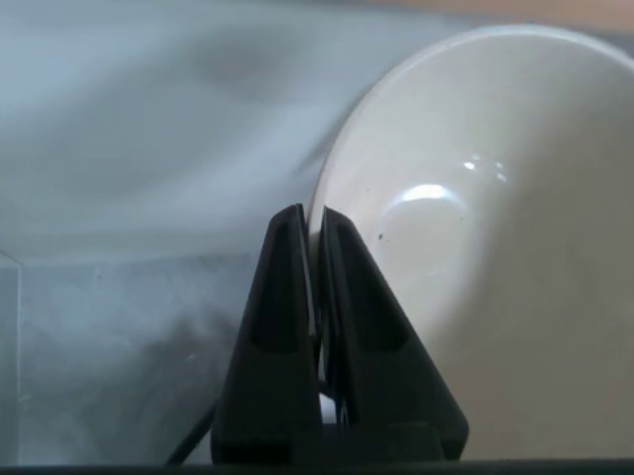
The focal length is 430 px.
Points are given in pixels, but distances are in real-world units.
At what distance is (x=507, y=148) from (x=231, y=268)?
0.74 metres

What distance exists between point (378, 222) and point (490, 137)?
2.08 inches

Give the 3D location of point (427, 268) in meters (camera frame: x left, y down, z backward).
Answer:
(-0.045, 0.013, -0.184)

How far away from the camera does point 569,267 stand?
183 mm

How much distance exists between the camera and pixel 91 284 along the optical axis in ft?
2.47

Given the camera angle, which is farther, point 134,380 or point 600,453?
point 134,380

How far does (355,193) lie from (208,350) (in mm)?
741

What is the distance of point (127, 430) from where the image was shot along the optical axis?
747 millimetres

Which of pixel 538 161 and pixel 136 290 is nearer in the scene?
pixel 538 161

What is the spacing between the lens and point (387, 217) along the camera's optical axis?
176 millimetres

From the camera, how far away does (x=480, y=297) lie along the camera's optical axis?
0.620 feet

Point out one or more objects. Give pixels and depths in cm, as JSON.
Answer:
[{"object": "bowl", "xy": [519, 251], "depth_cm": 18.8}]

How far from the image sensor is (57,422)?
2.298ft

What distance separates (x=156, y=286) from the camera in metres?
0.80

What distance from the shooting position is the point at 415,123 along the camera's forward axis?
156 mm

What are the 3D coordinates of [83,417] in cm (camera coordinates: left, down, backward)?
(41.0, 31.7, -72.0)

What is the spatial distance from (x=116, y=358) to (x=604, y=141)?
79.3cm
